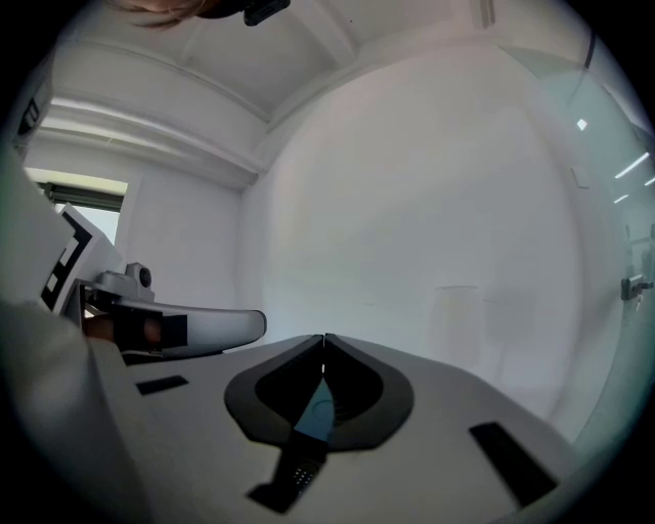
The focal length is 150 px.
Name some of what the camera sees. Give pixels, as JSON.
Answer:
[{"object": "container", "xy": [313, 409]}]

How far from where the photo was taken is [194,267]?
1094 mm

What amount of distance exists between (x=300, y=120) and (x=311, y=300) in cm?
137.9

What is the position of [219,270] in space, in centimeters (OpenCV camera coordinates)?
(-101.4, 9.7, 127.0)

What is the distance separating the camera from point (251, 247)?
1.199 metres

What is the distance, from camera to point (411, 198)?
1.783ft

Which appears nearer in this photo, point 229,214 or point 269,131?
point 229,214

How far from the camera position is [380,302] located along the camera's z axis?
1.951 feet

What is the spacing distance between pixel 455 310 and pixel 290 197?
1051 mm

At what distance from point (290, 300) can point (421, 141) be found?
3.455 feet

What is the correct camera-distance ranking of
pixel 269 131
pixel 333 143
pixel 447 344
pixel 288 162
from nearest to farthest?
pixel 447 344 → pixel 333 143 → pixel 288 162 → pixel 269 131

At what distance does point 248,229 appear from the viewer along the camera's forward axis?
4.133 feet

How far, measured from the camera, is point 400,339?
0.535 metres

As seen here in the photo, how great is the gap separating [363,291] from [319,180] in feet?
2.105

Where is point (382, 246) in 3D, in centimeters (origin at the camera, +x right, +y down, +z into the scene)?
(21.9, -5.8, 60.5)

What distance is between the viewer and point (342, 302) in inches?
27.24

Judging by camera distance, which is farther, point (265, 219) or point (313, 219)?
point (265, 219)

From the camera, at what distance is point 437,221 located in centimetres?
48.9
